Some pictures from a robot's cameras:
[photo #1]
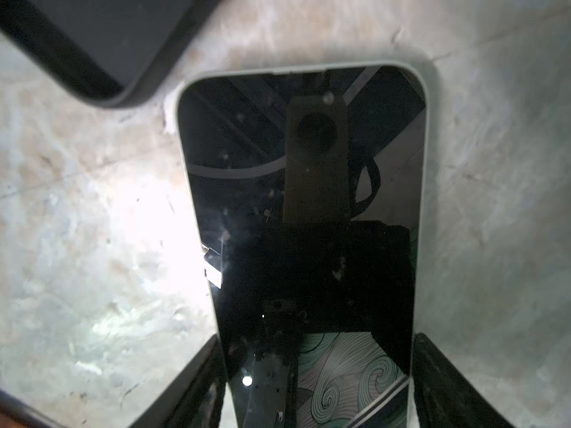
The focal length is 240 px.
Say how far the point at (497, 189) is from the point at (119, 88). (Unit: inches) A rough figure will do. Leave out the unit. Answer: 5
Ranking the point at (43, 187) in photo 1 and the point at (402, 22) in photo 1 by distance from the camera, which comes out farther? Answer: point at (43, 187) in photo 1
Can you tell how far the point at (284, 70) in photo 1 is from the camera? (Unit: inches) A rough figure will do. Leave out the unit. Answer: 3
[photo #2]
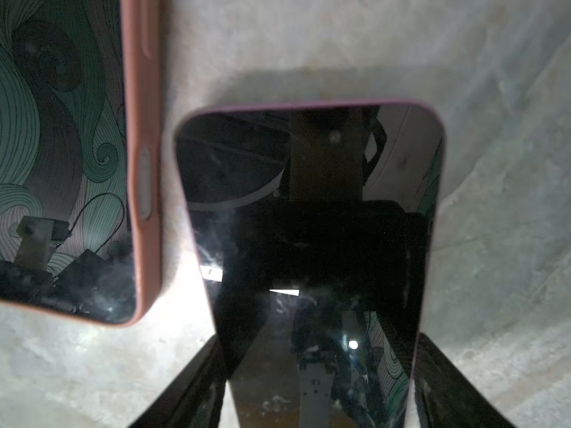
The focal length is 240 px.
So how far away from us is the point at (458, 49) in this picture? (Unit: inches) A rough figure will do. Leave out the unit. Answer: 2
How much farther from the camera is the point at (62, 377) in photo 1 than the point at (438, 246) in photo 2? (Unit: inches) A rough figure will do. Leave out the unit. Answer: 2
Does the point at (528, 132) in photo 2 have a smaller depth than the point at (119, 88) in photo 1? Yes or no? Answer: yes
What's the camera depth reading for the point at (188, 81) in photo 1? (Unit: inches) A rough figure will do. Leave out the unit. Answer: 3
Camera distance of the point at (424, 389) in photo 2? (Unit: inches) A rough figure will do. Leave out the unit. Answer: 3
